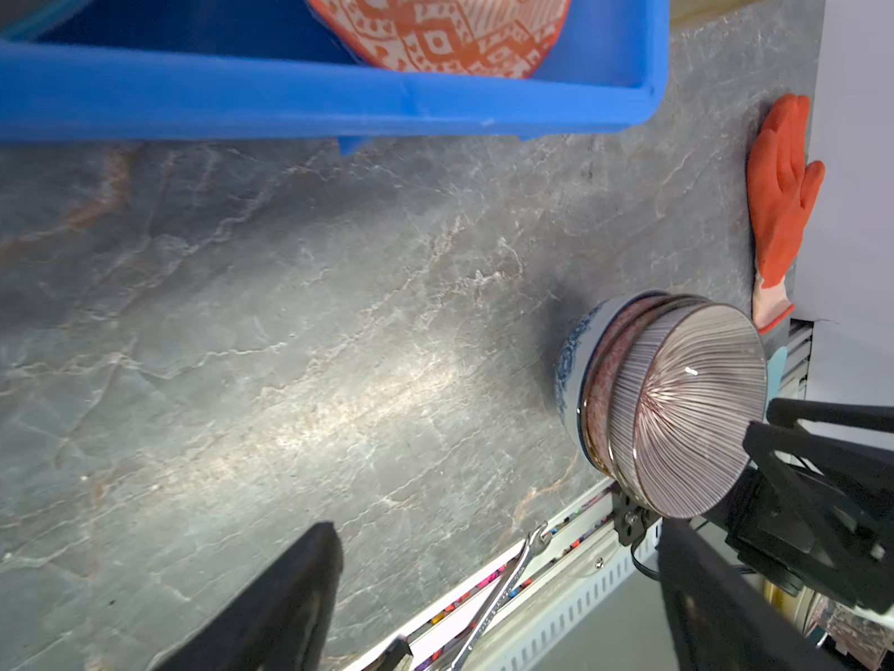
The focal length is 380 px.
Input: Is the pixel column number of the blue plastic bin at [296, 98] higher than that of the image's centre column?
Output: No
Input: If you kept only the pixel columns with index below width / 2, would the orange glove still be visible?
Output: No
